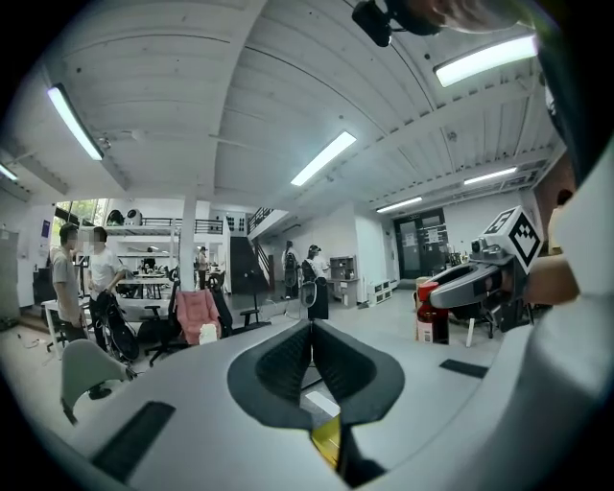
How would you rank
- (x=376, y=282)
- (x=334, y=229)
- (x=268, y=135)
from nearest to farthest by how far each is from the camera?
1. (x=268, y=135)
2. (x=376, y=282)
3. (x=334, y=229)

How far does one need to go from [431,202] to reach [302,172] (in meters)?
4.452

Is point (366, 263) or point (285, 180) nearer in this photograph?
point (285, 180)

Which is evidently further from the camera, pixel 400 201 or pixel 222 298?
pixel 400 201

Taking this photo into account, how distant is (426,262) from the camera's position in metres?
4.238

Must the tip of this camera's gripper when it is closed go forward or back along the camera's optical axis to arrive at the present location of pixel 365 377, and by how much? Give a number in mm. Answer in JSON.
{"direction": "back", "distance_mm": 52}

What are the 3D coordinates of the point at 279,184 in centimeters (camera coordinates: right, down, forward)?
(-65.3, -134.1, 290.9)

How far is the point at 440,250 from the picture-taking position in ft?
12.666

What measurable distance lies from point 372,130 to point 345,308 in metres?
3.657

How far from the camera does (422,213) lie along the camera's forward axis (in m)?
4.311

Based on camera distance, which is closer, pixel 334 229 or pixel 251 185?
pixel 251 185

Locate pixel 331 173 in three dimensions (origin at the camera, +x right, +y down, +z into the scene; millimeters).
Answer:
(401, -1422, 2574)

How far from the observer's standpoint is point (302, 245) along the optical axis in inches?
206.51

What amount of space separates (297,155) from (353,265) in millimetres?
2836

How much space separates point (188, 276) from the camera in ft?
7.173

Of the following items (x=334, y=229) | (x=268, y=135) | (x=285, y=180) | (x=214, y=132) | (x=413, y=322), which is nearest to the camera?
(x=214, y=132)

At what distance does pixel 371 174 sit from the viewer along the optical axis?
103.08 inches

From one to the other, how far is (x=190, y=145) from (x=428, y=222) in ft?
21.072

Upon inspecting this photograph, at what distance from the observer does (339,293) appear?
3.874 meters

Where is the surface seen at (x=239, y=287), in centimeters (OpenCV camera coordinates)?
(-235.7, 132.4, 445.2)

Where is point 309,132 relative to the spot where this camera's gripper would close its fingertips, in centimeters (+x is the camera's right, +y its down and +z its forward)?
(-2.1, -158.2, 152.7)

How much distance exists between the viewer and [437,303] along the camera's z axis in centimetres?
14.5

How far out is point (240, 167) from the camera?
7.202ft

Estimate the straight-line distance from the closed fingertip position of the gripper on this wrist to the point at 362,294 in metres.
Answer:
3.883

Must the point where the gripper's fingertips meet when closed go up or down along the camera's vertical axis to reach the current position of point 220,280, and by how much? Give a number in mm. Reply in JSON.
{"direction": "down", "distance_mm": 276}

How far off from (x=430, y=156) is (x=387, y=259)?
3.388 m

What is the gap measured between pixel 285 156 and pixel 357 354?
8.330 feet
